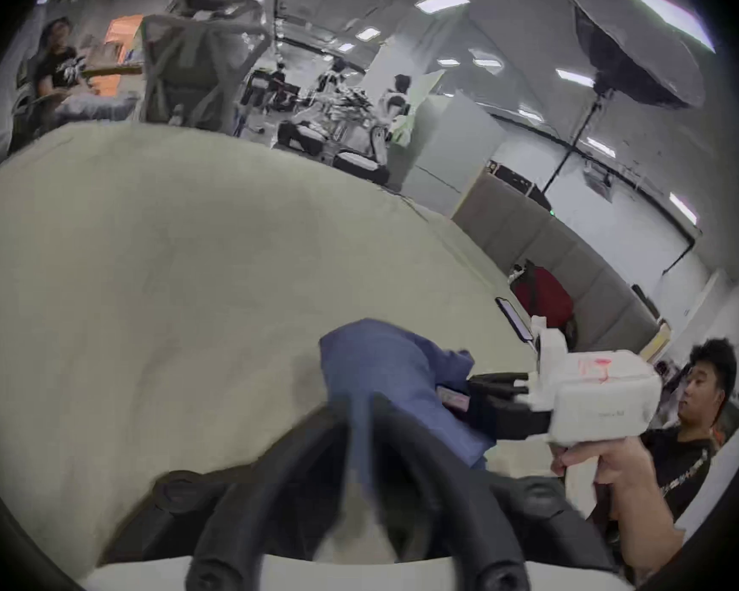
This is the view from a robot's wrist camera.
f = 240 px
**Question:** Figure out whether point (x=529, y=253) or point (x=244, y=406) is nearer the camera.
A: point (x=244, y=406)
B: point (x=529, y=253)
**Answer:** A

**Question:** In this picture, how far from the camera is point (x=412, y=177)?
A: 79.1 inches
B: 53.7 inches
C: 172.0 inches
D: 116.7 inches
**Answer:** D

**Question:** Can you estimate how far point (x=244, y=406) is from point (x=428, y=286)?
A: 23.4 inches
B: 7.3 inches
C: 15.9 inches
D: 10.7 inches
**Answer:** C

**Question:** how far away is point (x=539, y=136) from point (x=412, y=177)
A: 221.1 inches
B: 155.7 inches
C: 313.9 inches
D: 445.7 inches
**Answer:** A

**Question:** Looking at this photo, what's the depth of point (x=387, y=102)?
A: 49.3 inches
B: 86.1 inches
C: 150.2 inches
D: 28.3 inches
**Answer:** B

